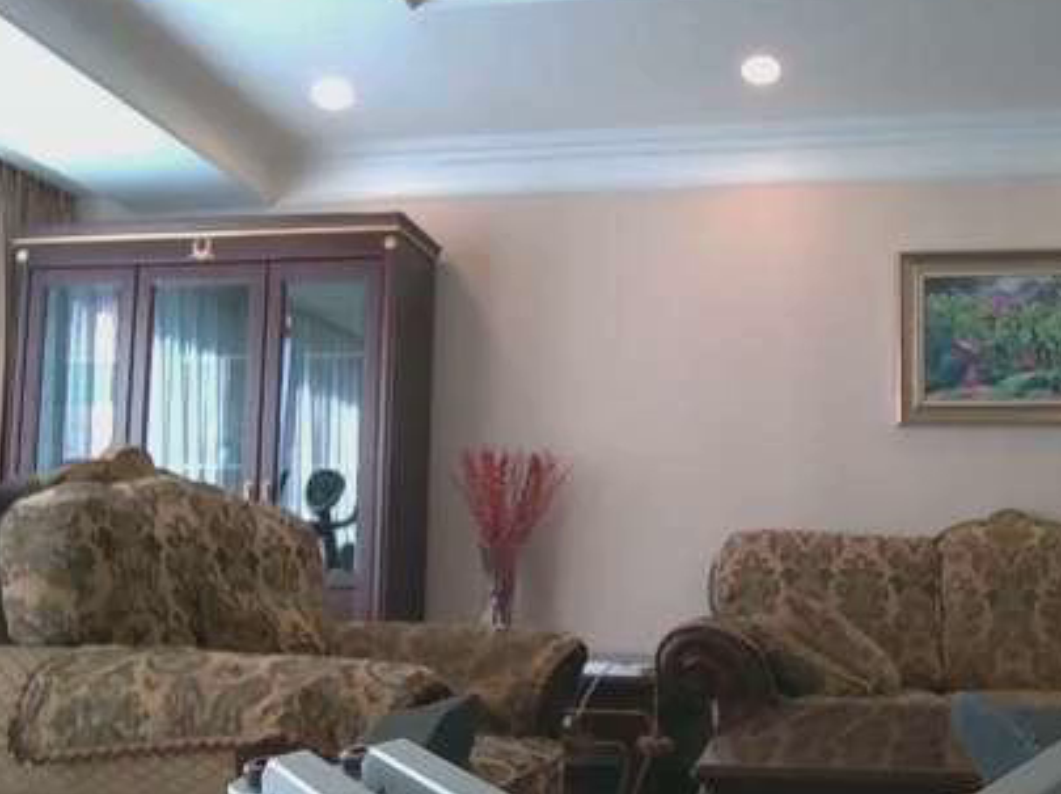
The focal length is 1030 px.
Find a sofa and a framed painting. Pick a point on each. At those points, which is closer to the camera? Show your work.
Sofa: at (1025, 609), depth ≈ 331.1 cm
Framed painting: at (1009, 336), depth ≈ 369.6 cm
Comparison: 331.1 < 369.6
Closer: sofa
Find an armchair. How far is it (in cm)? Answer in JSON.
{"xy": [134, 727], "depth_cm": 146.6}
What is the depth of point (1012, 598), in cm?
332.4
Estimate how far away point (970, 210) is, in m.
3.772
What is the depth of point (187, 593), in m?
1.913
